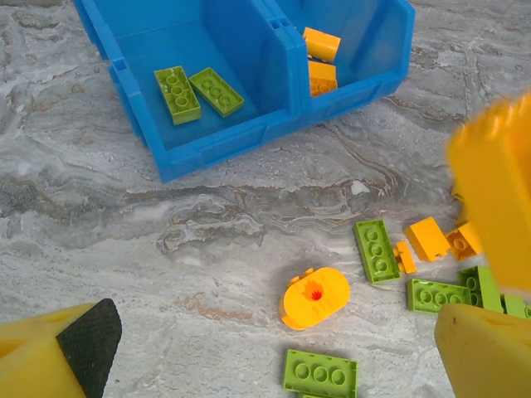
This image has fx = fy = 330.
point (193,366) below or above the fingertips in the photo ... below
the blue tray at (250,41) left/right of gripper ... left
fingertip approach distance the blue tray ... 306 mm
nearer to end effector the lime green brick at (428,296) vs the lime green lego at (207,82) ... the lime green brick
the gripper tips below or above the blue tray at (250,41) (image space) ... below
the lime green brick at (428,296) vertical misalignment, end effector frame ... down by 156 mm
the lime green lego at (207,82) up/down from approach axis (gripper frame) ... up by 31 mm
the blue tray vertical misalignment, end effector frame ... up by 75 mm
